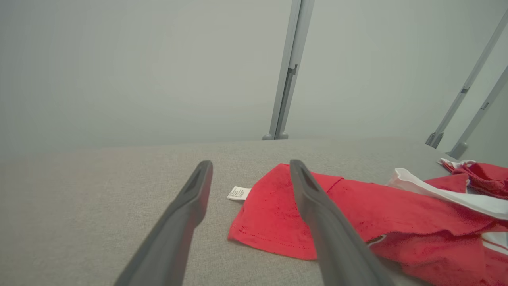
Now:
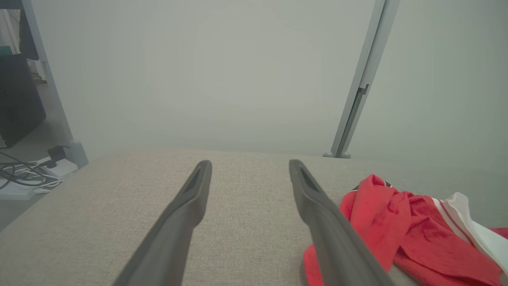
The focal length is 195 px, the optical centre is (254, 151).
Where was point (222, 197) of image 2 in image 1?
[135, 202]
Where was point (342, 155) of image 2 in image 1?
[280, 135]
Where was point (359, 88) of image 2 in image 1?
[289, 68]
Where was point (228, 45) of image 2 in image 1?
[140, 22]
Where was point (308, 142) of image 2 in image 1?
[246, 126]
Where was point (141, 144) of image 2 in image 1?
[47, 148]
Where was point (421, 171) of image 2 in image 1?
[344, 145]
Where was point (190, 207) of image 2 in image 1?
on the gripper
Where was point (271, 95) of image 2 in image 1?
[200, 79]
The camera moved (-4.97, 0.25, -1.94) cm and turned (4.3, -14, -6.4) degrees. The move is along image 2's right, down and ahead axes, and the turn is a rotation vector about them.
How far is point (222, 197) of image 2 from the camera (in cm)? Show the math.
Same point in image 1: (135, 202)
Lens distortion: small
Without the rotation = (135, 202) rotated by (-4.3, 14, 6.4) degrees = (186, 201)
Shift in x = 186 - 222 = -36 px
Pixels from centre = 186 - 254 = -68 px
Depth = (focal length × move right - pixels from centre × move ahead) / shift = (195 × (-4.97) - (-68) × (-1.94)) / (-36) = (-969.15 - 131.92) / (-36) = -1101.07 / (-36) = 30.6 cm
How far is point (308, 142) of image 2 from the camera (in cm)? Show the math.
Same point in image 1: (246, 126)
Lens distortion: small
Without the rotation = (246, 126) rotated by (-4.3, 14, 6.4) degrees = (296, 142)
Shift in x = 296 - 308 = -12 px
Pixels from centre = 296 - 254 = 42 px
Depth = (focal length × move right - pixels from centre × move ahead) / shift = (195 × (-4.97) - 42 × (-1.94)) / (-12) = (-969.15 - (-81.48)) / (-12) = -887.67 / (-12) = 74.0 cm
